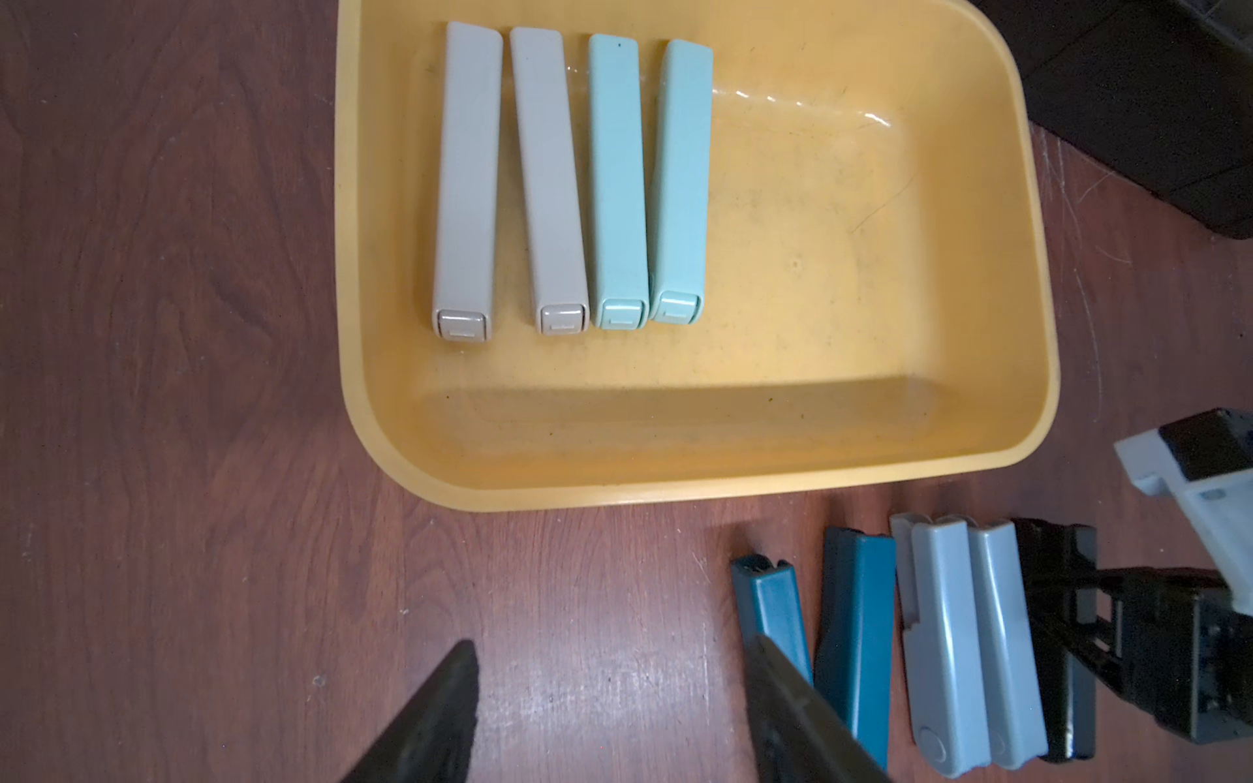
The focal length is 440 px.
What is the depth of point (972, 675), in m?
0.252
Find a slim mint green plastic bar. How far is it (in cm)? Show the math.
Location: (685, 102)
Edge pixels: (675, 323), (685, 41)
Apparent size = √((685 - 675)² + (323 - 41)²) = 282 px
Physical size ≈ 14.7 cm
Distance from the camera = focal length · physical size / apparent size = 440 · 14.7 / 282 = 22.9 cm
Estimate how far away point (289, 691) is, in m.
0.203
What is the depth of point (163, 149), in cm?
21.2
